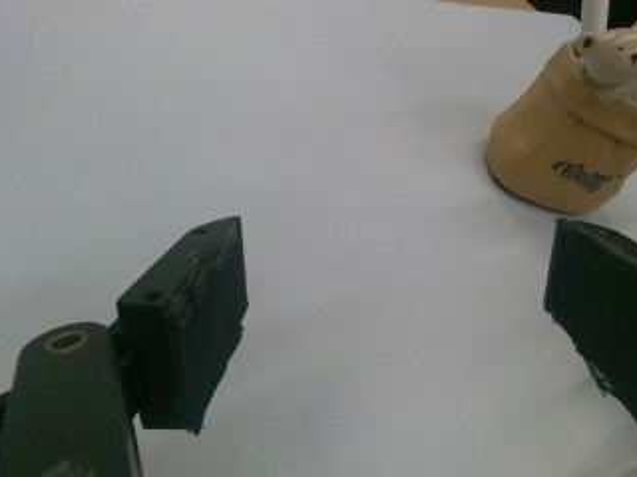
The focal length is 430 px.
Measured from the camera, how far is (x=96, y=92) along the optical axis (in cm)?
22.0

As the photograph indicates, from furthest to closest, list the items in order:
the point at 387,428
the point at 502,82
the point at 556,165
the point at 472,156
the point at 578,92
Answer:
the point at 502,82 → the point at 472,156 → the point at 556,165 → the point at 578,92 → the point at 387,428

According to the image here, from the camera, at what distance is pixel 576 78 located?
207mm

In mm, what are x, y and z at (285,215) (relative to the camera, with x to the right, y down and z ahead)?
(-15, -11, 202)

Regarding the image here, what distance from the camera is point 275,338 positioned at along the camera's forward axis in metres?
0.163

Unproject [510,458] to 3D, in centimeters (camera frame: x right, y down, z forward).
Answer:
(7.2, 8.2, 15.5)

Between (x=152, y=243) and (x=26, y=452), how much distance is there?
132mm

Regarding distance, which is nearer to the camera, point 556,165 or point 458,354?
point 458,354

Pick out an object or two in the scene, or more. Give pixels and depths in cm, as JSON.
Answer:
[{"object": "tan cup", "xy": [576, 140], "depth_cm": 21.9}]

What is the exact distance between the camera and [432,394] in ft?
0.538

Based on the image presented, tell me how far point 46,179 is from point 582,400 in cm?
24.3

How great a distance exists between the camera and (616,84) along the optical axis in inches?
7.66

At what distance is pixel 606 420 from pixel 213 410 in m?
0.163

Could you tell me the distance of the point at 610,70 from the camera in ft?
0.622

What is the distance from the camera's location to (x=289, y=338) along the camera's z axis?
0.164 m

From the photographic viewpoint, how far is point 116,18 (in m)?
0.263

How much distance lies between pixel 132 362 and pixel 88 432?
0.017 meters

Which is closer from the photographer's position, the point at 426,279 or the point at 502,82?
the point at 426,279
